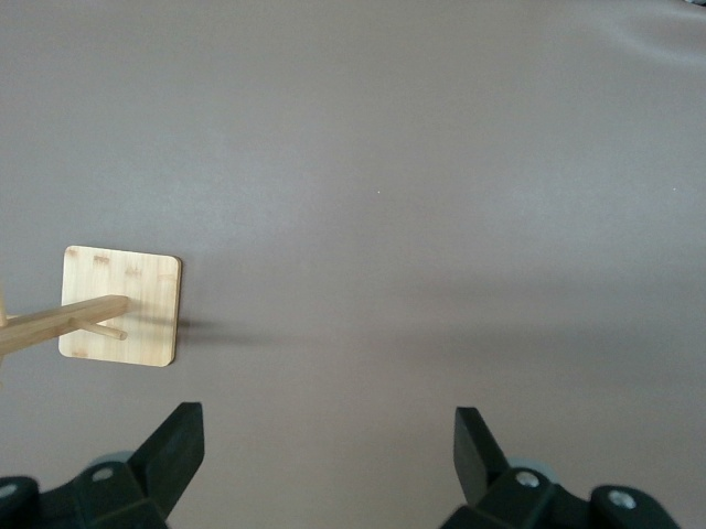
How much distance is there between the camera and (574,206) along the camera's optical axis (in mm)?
621

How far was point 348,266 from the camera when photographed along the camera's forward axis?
24.36 inches

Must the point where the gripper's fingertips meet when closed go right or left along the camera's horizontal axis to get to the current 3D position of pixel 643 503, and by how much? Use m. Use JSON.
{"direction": "right", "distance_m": 0.080}

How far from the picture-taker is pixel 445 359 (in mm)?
632

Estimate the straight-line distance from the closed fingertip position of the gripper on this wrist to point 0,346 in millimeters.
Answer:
362

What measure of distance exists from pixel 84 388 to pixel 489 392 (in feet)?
1.961

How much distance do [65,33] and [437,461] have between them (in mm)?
811

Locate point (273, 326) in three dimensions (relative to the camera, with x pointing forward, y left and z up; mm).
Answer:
(622, 121, -84)

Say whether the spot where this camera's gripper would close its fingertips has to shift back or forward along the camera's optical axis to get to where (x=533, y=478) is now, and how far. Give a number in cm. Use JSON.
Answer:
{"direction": "back", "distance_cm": 5.5}

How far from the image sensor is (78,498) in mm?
103

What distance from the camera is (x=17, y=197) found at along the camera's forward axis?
0.601 meters

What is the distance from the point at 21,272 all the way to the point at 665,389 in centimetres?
96.8

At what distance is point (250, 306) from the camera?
620 millimetres

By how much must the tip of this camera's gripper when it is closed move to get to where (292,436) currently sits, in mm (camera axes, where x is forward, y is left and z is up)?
(470, 84, -188)

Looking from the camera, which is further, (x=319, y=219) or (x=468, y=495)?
(x=319, y=219)

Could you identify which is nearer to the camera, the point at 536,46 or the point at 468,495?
the point at 468,495

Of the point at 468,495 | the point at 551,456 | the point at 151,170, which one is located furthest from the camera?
the point at 551,456

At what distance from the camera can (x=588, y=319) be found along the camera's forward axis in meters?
0.633

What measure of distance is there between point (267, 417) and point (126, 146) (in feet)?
1.442

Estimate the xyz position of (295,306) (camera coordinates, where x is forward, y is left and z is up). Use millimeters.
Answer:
(621, 89, -55)

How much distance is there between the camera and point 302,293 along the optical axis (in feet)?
2.034

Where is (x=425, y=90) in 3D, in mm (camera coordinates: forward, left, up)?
(605, -98, 253)

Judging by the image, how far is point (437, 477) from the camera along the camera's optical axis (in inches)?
25.34

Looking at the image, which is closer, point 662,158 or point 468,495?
point 468,495

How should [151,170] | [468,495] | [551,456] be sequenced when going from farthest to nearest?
[551,456] > [151,170] > [468,495]

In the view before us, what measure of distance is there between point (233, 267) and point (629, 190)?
0.588 metres

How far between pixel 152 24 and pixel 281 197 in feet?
0.977
